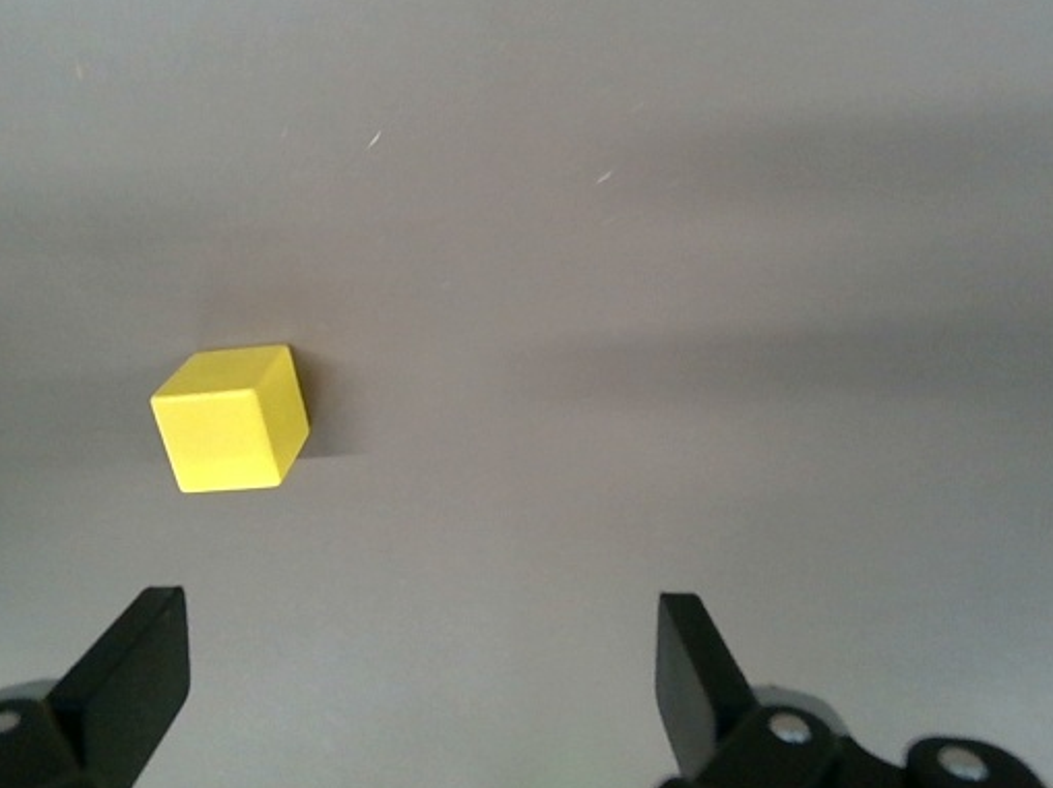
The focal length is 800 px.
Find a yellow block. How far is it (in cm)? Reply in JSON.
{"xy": [232, 420], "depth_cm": 33.9}
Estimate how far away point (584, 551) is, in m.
0.411
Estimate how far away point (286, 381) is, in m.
0.372
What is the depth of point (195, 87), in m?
0.340
